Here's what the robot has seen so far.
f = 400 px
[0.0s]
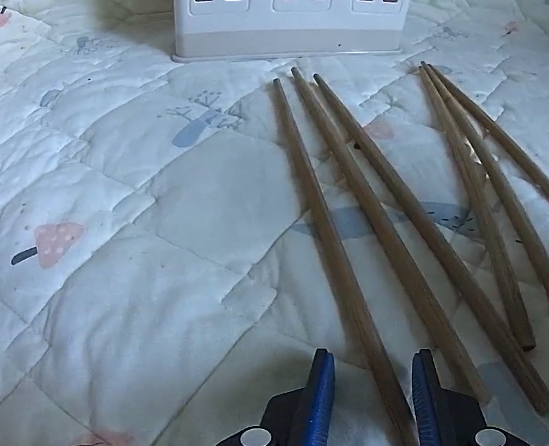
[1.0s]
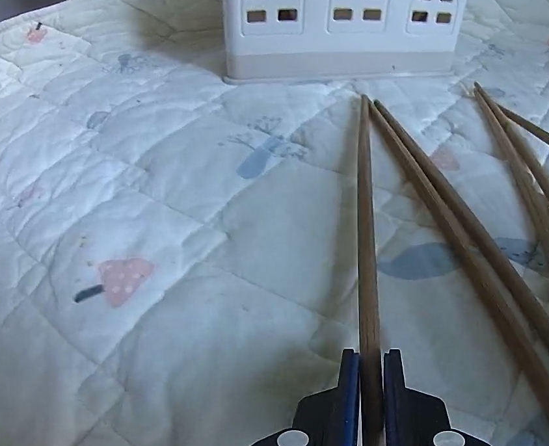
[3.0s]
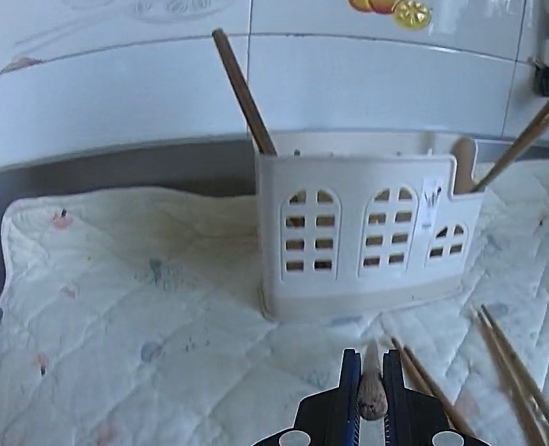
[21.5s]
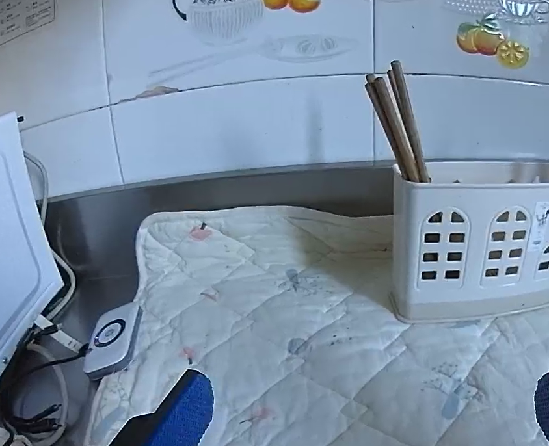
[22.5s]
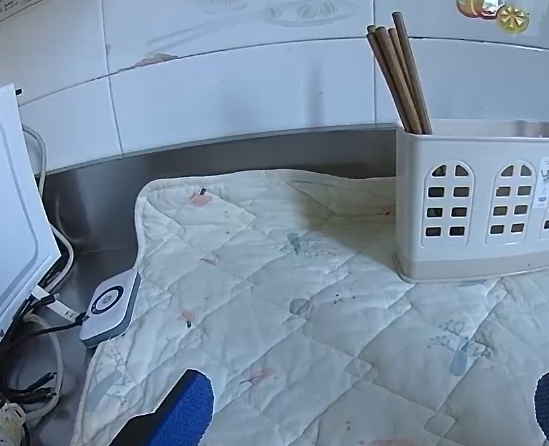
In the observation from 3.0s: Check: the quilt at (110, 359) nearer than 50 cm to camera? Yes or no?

yes

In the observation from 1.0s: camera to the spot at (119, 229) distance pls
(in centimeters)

19.0 cm

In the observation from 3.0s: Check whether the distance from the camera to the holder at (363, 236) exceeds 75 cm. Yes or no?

no

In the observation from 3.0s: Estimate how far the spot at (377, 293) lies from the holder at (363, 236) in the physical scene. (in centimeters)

6.0 cm

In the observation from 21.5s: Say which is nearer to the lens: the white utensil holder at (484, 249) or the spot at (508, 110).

the white utensil holder at (484, 249)

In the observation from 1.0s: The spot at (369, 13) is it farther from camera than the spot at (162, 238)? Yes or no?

yes

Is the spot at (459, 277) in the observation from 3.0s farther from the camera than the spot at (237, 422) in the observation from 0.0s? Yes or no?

yes

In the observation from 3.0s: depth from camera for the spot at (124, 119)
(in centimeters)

41.1 cm

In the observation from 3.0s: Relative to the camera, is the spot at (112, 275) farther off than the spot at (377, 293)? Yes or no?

yes

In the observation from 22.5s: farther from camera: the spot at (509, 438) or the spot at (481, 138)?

the spot at (481, 138)

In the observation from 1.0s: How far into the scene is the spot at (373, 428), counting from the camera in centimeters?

10.5 cm

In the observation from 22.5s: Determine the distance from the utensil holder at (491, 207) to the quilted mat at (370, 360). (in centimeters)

17.3 cm

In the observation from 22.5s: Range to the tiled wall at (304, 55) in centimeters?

44.3 cm

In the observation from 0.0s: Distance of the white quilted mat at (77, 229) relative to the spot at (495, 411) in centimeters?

18.4 cm

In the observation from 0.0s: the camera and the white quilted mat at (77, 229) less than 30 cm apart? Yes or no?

yes

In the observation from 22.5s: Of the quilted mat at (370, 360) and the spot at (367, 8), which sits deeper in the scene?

the spot at (367, 8)

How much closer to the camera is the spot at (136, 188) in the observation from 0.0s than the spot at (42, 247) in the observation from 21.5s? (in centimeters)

27.0 cm

